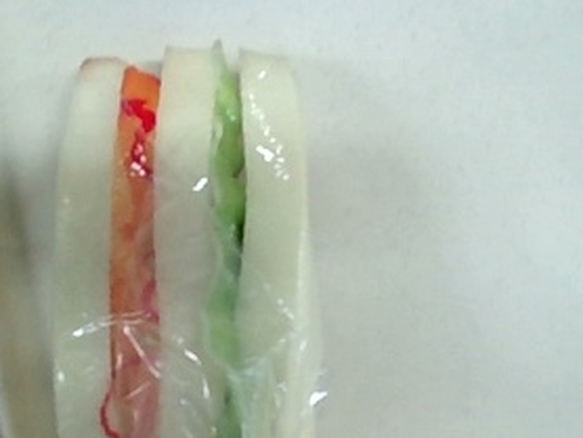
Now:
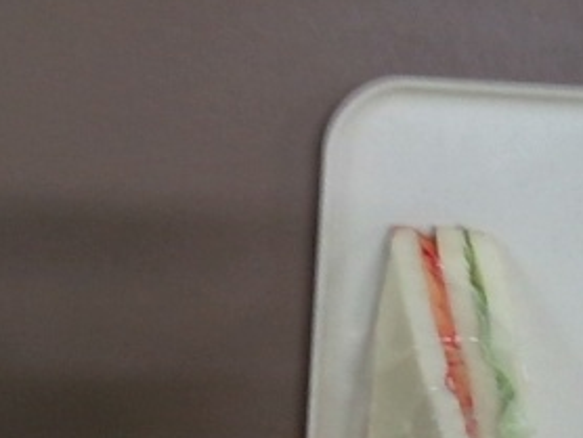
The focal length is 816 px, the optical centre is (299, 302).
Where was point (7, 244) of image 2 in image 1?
out of view
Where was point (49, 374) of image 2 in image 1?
out of view
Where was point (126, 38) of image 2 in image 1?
out of view
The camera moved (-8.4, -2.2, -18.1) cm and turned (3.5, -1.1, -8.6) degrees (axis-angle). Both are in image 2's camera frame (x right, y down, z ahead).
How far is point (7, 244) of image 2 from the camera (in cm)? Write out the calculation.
Match in image 1: out of view, so can't triangulate
Depth ≈ 38.6 cm
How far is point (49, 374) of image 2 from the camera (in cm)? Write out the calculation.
Match in image 1: out of view, so can't triangulate
Depth ≈ 39.9 cm
